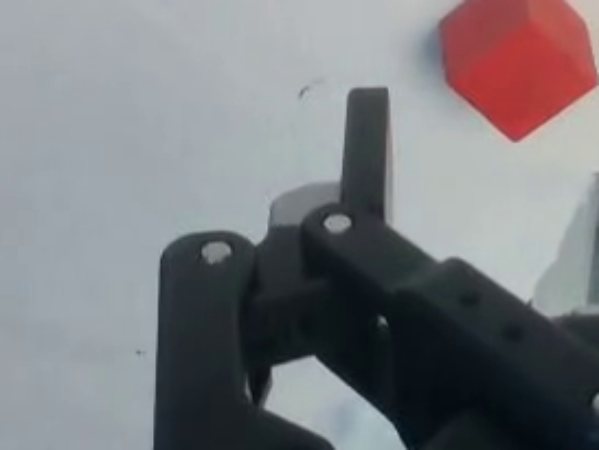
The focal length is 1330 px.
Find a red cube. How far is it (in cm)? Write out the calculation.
Position in the image: (516, 51)
Endpoints: (464, 97), (571, 9)
Span in pixels = sqrt((571 - 464)^2 + (97 - 9)^2) = 139 px
True span ≈ 6.5 cm
Distance from the camera = focal length * true span / span in pixels = 1330 * 6.5 / 139 = 62.2 cm
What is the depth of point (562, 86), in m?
0.585
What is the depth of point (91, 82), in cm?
63.6
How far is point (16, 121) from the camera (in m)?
0.650
